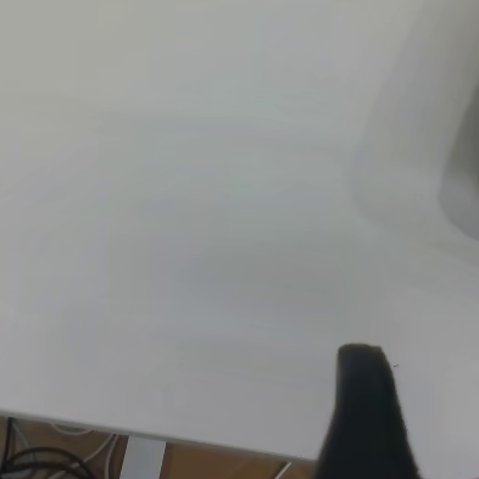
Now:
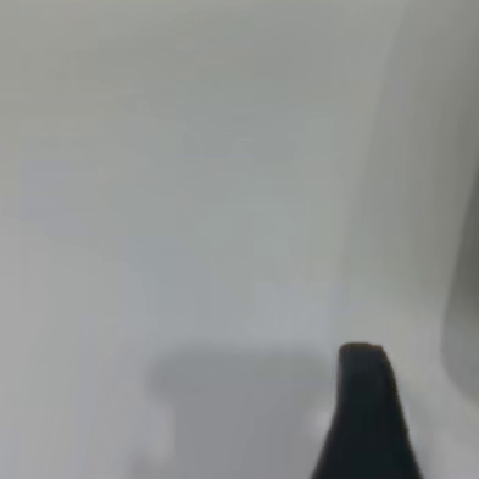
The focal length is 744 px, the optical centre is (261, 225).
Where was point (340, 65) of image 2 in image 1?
[387, 2]
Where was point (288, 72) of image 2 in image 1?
[346, 0]
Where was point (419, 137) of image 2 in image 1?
[442, 58]
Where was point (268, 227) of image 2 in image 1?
[315, 98]
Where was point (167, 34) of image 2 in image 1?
out of view
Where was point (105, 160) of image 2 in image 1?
[194, 33]
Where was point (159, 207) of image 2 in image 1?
[231, 71]
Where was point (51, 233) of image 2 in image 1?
[142, 74]
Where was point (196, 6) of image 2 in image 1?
out of view
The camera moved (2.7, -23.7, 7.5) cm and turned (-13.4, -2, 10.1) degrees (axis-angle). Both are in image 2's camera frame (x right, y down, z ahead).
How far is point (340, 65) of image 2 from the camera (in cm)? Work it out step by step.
In image 1: (387, 2)
Lens distortion: small
Corrected for the turn = (387, 2) rotated by (13.4, 2, -10.1) degrees = (367, -232)
Shift in y = -232 - 65 = -297 px
Pixels from centre = -232 - 225 = -457 px
Depth = (focal length * move down - pixels from centre * move ahead) / shift = (744 * (-23.7) - (-457) * 7.5) / (-297) = (-17632.8 - (-3427.5)) / (-297) = -14205.3 / (-297) = 47.8 cm
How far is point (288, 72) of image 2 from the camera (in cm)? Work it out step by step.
In image 1: (346, 0)
Lens distortion: small
Corrected for the turn = (346, 0) rotated by (13.4, 2, -10.1) degrees = (321, -225)
Shift in y = -225 - 72 = -297 px
Pixels from centre = -225 - 225 = -450 px
Depth = (focal length * move down - pixels from centre * move ahead) / shift = (744 * (-23.7) - (-450) * 7.5) / (-297) = (-17632.8 - (-3375)) / (-297) = -14257.8 / (-297) = 48.0 cm
